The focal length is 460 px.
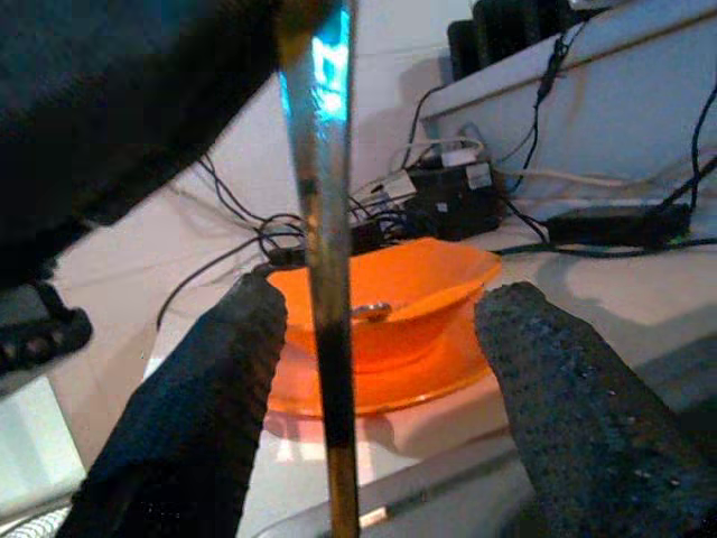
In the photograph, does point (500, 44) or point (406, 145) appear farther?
point (406, 145)

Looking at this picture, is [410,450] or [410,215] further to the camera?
[410,215]

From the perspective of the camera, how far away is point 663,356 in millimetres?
262

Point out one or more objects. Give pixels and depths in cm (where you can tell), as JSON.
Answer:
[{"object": "orange plate", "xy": [381, 387], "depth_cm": 29.2}, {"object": "white counter", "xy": [640, 280], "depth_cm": 37.5}, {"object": "orange bowl", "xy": [392, 296]}, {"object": "thin metal utensil handle", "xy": [326, 280], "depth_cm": 6.9}]

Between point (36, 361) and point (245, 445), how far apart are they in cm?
4.5

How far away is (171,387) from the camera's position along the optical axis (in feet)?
0.214

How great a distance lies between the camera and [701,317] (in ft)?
0.970

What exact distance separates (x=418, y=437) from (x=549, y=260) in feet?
1.025

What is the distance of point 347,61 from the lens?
6.6 cm

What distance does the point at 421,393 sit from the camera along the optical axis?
0.870ft

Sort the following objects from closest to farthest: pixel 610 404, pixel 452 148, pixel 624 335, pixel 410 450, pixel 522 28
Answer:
pixel 610 404 < pixel 410 450 < pixel 624 335 < pixel 522 28 < pixel 452 148

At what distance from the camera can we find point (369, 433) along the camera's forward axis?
0.833 feet

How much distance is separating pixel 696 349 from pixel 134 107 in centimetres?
31.3

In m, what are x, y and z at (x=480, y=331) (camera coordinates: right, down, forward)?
(0.028, 0.015, 0.103)

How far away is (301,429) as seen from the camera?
272 mm

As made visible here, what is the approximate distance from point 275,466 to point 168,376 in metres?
0.200

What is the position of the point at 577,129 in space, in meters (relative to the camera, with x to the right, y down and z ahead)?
(0.262, -0.162, 0.531)

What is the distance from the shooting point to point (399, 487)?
205mm
